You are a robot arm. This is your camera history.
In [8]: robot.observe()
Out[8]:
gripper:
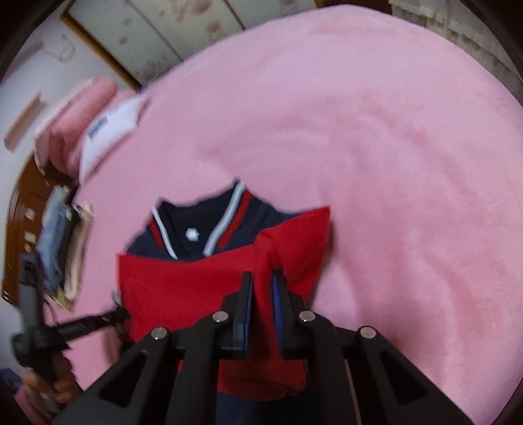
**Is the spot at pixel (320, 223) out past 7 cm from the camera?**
Yes.

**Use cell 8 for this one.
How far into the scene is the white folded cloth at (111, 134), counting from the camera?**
~58.2 cm.

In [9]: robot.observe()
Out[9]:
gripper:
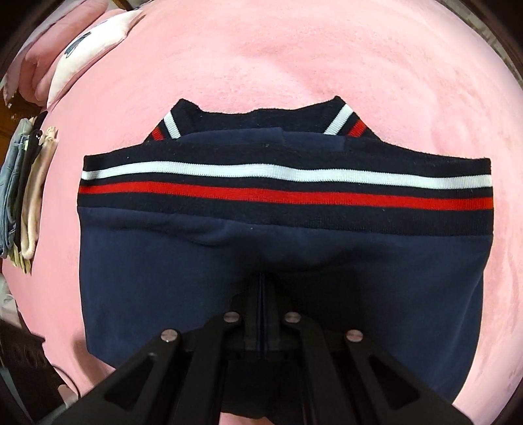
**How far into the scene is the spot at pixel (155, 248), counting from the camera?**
~12.0 cm.

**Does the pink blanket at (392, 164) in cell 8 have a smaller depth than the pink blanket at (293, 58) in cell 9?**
No.

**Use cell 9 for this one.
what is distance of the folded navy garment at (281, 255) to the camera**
~10.6 cm.

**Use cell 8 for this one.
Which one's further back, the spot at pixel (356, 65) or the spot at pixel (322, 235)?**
The spot at pixel (356, 65).

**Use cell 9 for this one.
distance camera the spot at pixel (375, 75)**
~11.1 cm.

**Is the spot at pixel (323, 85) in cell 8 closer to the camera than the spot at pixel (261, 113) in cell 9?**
No.

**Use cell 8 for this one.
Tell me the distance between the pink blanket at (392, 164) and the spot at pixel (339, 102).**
~11.6 cm.

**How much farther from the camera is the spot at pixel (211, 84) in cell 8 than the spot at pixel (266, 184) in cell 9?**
30.9 cm.

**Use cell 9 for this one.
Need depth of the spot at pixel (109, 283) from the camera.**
~12.0 cm.

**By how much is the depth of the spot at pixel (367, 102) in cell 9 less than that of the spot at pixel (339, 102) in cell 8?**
9.5 cm.

